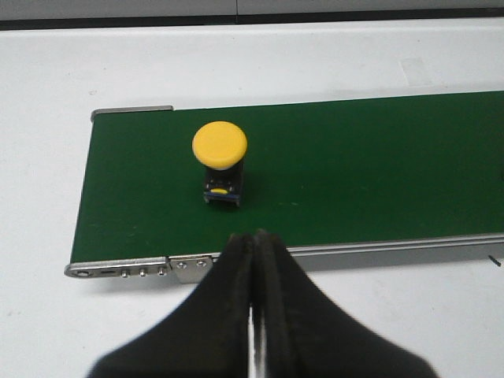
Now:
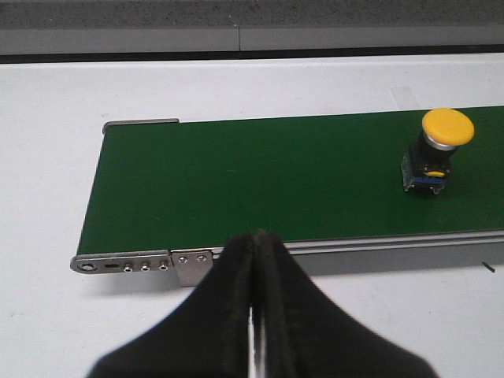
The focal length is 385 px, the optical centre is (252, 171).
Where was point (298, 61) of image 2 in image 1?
[301, 27]
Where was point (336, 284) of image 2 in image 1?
[339, 280]
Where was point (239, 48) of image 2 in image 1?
[237, 11]
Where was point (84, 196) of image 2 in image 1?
[76, 185]
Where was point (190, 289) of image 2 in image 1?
[190, 287]
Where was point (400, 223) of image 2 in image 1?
[408, 225]
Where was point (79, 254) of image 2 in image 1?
[73, 262]
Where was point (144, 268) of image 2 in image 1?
[142, 274]
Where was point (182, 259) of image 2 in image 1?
[181, 265]
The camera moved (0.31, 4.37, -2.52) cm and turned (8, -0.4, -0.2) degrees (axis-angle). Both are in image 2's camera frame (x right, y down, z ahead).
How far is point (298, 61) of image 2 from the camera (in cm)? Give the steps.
Match in image 1: (301, 27)
Lens distortion: small
With the camera's turn undone = (301, 27) rotated by (-8, 0.4, 0.2) degrees = (302, 86)
Shift in y = 86 - 61 = 25 px
Pixels from centre = 86 - 171 = -85 px
Depth = (focal length * move down - pixels from centre * move ahead) / shift = (385 * 4.37 - (-85) * (-2.52)) / 25 = (1682.45 - 214.2) / 25 = 1468.25 / 25 = 58.7 cm
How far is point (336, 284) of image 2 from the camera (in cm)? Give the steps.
Match in image 1: (339, 280)
Lens distortion: small
With the camera's turn undone = (339, 280) rotated by (-8, 0.4, 0.2) degrees = (346, 341)
Shift in y = 341 - 284 = 57 px
Pixels from centre = 341 - 171 = 170 px
Depth = (focal length * move down - pixels from centre * move ahead) / shift = (385 * 4.37 - 170 * (-2.52)) / 57 = (1682.45 - (-428.4)) / 57 = 2110.85 / 57 = 37.0 cm
